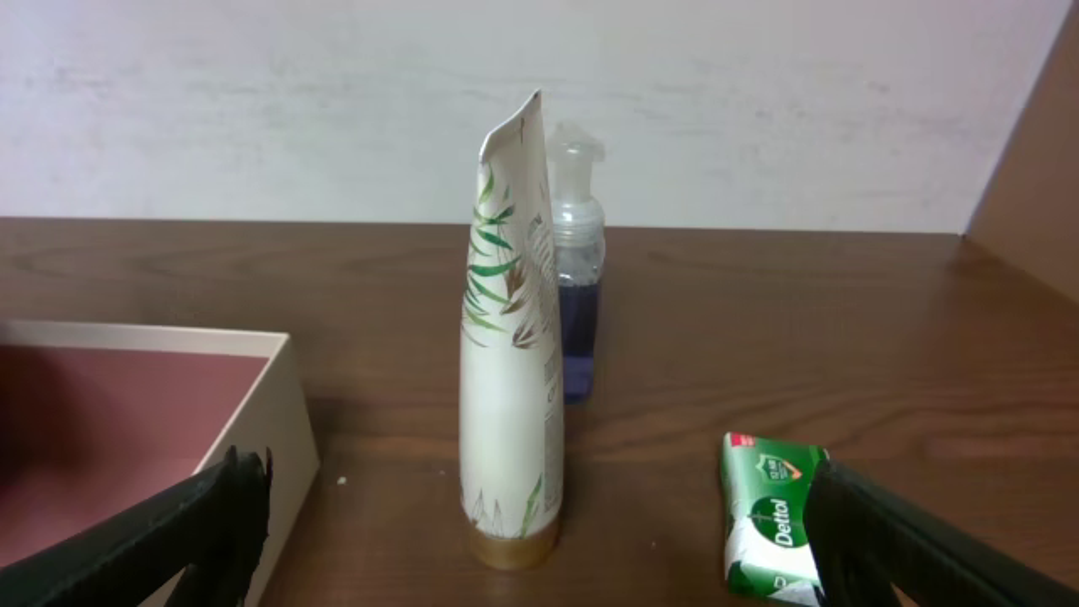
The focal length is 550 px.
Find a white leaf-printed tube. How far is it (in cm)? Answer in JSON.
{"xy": [511, 348], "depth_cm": 20.1}
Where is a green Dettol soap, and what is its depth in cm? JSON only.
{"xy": [766, 466], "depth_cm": 29.1}
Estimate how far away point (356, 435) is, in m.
0.33
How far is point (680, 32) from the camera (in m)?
0.52
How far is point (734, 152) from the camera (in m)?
0.58
